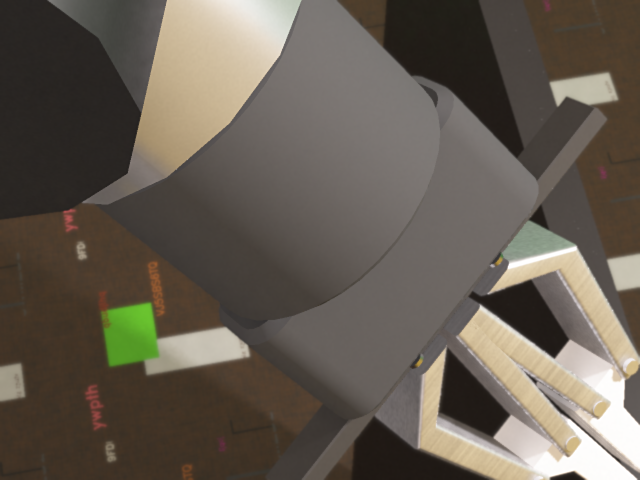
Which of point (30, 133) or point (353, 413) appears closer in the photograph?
point (30, 133)

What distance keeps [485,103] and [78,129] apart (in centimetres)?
46.0

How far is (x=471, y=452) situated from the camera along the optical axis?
430 millimetres

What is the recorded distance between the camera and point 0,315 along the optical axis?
1843 mm

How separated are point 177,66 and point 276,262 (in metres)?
0.059

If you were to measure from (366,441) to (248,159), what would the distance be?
1.191m

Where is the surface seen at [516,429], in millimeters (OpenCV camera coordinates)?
(58, 56, 458)

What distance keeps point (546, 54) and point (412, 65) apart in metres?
1.145

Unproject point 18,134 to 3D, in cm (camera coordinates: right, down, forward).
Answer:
(-5.9, -2.1, 30.5)

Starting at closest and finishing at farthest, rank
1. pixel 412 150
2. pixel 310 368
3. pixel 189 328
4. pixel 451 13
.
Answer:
pixel 412 150
pixel 310 368
pixel 451 13
pixel 189 328

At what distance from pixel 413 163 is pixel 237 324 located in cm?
6.4

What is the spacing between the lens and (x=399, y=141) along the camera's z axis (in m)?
0.361

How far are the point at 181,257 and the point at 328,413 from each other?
0.078 metres

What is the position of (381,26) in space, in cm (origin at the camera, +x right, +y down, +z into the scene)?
(8.0, -27.9, 204.6)

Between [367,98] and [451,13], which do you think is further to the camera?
[451,13]

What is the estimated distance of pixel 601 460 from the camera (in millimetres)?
458

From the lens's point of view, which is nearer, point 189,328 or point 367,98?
point 367,98

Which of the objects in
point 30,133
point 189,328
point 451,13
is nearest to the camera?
point 30,133

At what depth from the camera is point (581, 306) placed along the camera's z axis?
17.03 inches

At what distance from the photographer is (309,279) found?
0.362m

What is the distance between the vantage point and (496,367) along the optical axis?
423mm

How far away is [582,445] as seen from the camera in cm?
45.2

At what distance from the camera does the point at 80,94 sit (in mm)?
289
